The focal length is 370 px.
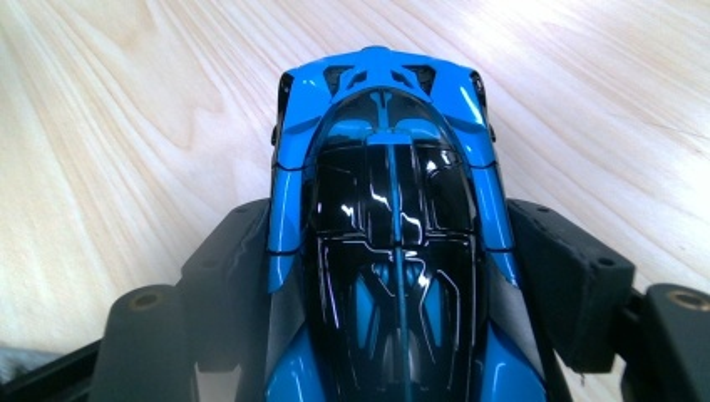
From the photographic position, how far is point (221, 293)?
6.3cm

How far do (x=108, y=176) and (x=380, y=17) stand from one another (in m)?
0.153

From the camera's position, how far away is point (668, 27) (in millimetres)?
184

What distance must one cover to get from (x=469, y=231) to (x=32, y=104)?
0.207 m

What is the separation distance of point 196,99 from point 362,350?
0.484ft

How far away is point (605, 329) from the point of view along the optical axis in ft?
0.212

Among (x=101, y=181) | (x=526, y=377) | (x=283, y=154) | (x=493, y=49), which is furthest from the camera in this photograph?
(x=493, y=49)

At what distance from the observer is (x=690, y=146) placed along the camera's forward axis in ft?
0.496

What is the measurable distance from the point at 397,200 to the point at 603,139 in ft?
0.414

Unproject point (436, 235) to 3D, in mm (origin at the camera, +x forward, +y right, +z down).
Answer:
(76, 17, 7)

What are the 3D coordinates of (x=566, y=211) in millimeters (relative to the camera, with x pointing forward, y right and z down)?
(139, 82, 4)

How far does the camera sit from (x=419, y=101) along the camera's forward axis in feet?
0.295

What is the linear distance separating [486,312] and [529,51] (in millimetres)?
156

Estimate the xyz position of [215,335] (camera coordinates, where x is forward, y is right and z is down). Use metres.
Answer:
(0.064, -0.025, 0.024)

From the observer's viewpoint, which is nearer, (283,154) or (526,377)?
(526,377)

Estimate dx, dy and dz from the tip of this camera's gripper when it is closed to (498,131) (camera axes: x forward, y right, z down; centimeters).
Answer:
(4.5, 5.3, -3.6)

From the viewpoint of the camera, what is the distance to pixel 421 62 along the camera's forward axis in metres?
0.098

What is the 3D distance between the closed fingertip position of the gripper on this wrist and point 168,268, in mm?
82

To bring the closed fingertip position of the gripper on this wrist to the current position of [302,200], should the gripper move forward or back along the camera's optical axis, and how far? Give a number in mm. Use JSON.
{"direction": "back", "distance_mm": 30}

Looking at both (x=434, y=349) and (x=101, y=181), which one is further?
(x=101, y=181)

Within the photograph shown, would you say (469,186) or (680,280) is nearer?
(469,186)

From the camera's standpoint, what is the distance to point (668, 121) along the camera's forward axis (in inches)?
6.20

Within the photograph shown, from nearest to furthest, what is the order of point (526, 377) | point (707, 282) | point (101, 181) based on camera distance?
point (526, 377)
point (707, 282)
point (101, 181)

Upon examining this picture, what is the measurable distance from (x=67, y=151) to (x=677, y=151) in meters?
0.260

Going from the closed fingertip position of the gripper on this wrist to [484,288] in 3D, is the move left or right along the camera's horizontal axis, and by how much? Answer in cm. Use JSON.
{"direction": "right", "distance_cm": 1.8}

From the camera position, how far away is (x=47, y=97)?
0.569ft

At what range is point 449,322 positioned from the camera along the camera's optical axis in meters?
0.071
